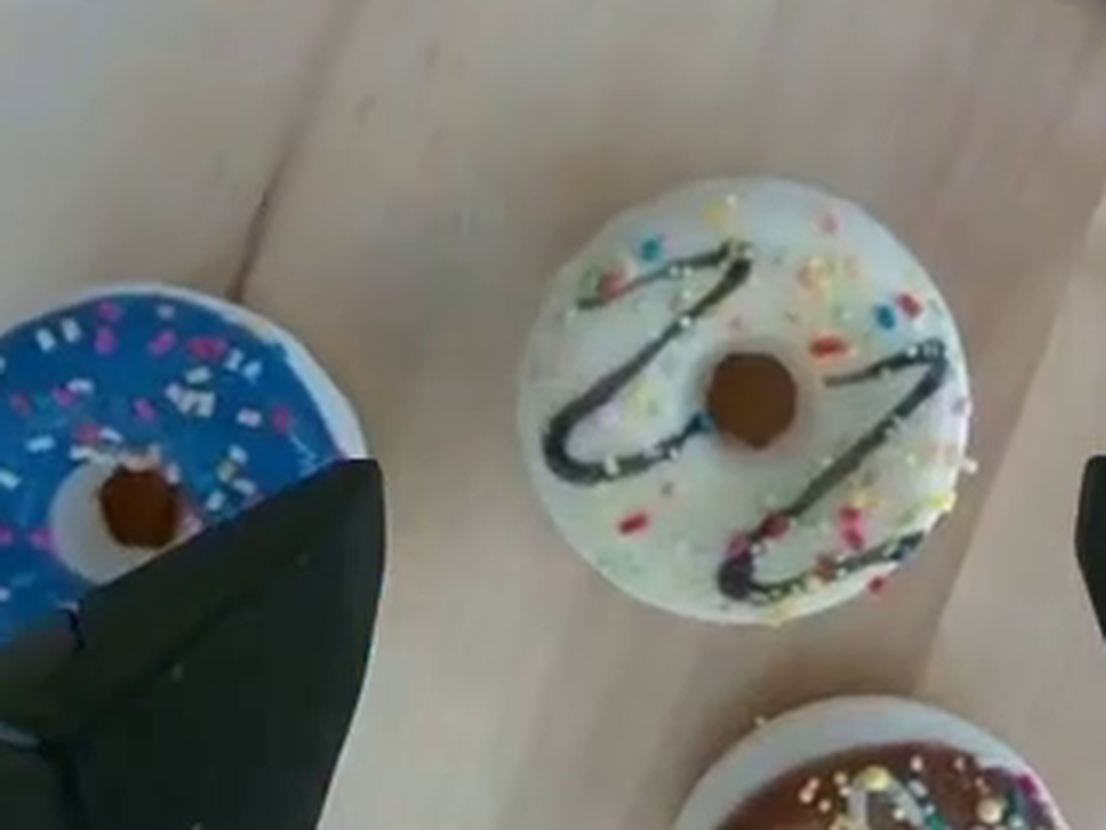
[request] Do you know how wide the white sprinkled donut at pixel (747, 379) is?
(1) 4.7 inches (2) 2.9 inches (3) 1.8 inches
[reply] (3) 1.8 inches
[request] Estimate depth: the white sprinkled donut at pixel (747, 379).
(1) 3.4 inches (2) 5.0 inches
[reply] (2) 5.0 inches
